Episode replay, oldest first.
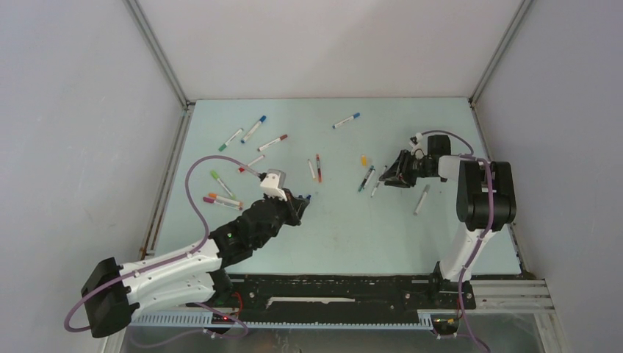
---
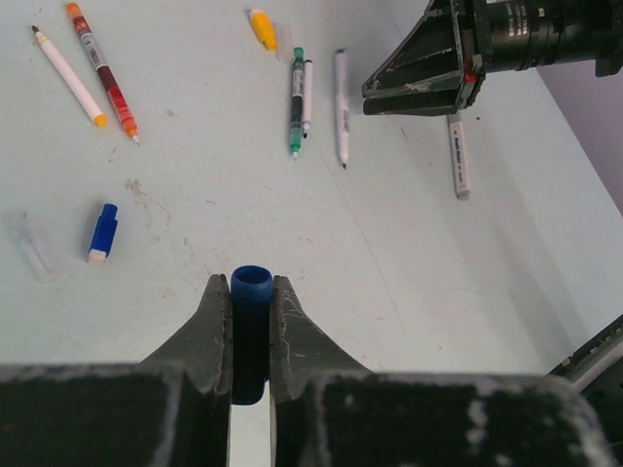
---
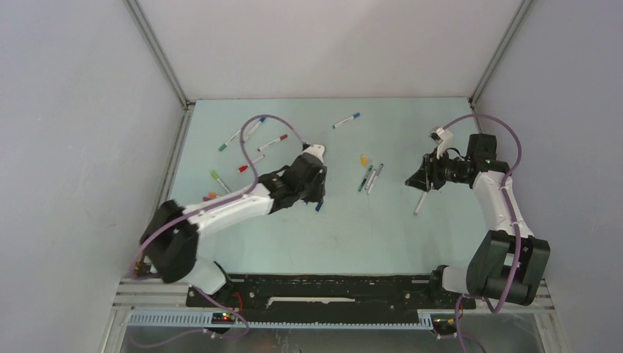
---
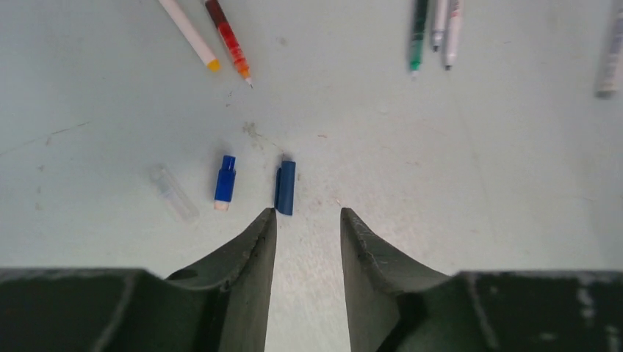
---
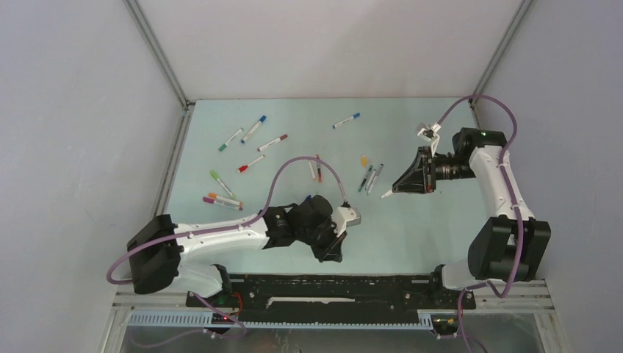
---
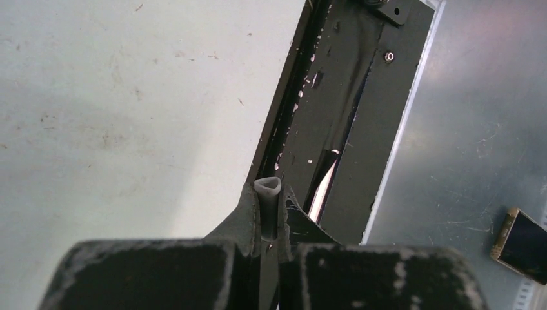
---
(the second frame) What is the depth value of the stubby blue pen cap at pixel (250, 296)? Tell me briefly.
4.6 in.
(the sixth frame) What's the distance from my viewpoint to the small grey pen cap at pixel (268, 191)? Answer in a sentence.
The small grey pen cap at pixel (268, 191) sits about 5.0 in away.
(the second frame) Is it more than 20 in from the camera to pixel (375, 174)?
No.
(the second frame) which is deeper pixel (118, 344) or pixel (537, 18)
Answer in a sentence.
It would be pixel (537, 18).
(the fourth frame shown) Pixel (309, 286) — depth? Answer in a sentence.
I'd say 10.3 in.
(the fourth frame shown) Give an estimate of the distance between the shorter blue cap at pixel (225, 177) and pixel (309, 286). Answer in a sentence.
The distance is about 4.5 in.
